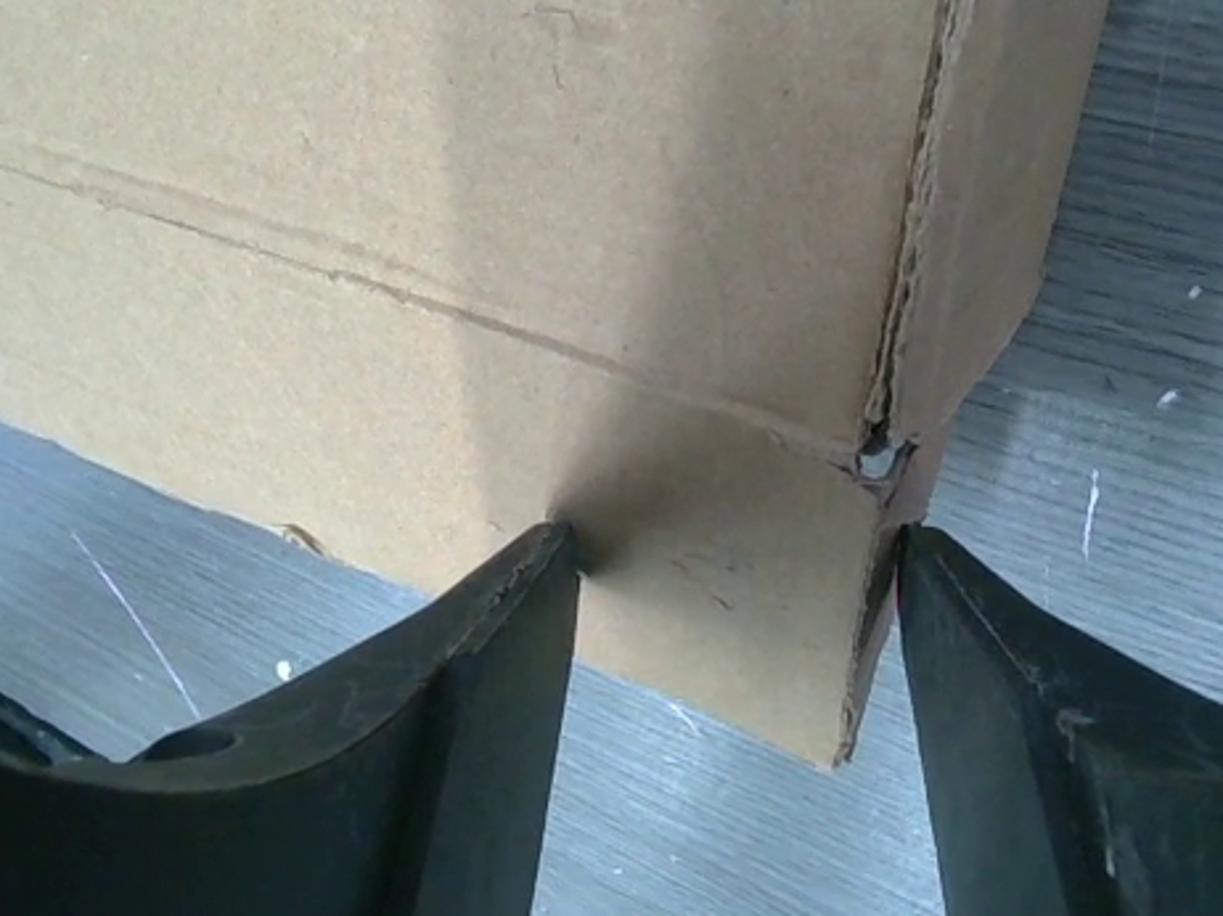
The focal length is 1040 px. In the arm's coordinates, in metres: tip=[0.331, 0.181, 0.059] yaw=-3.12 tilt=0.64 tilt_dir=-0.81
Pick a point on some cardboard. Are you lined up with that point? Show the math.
Cardboard: pixel (448, 157)
Spot straight below the gripper: (727, 538)
Error right in the image ≈ -0.030 m
Error up in the image ≈ 0.055 m
Image right, in the arm's axes = (cos(yaw), sin(yaw)) = (cos(-3.12), sin(-3.12)) = (-1.000, -0.022)
Image up, in the arm's axes = (-sin(yaw), cos(yaw)) = (0.022, -1.000)
Move = error right × image right + error up × image up = -0.030 × (-1.000, -0.022) + 0.055 × (0.022, -1.000) = (0.031, -0.054) m
New position = tip + move = (0.331, 0.181) + (0.031, -0.054) = (0.362, 0.127) m
Length of the move = √(0.031² + (-0.054)²) = 0.062 m
Lined up (within 0.02 m)? 0.062 ≥ 0.02, so no
